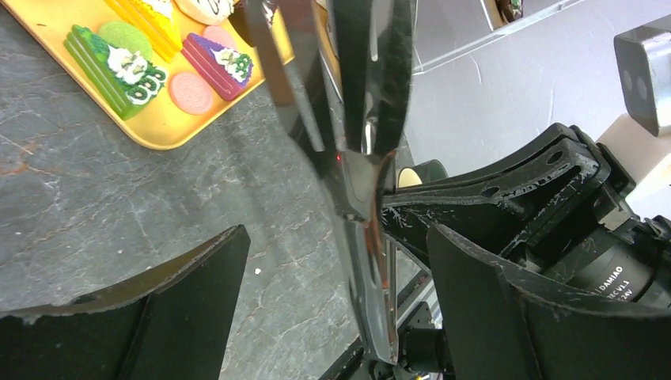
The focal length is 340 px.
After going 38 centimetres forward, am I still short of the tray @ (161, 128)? No.
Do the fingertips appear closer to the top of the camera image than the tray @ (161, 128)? No.
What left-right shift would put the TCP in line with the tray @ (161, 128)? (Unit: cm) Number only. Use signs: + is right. -16.5
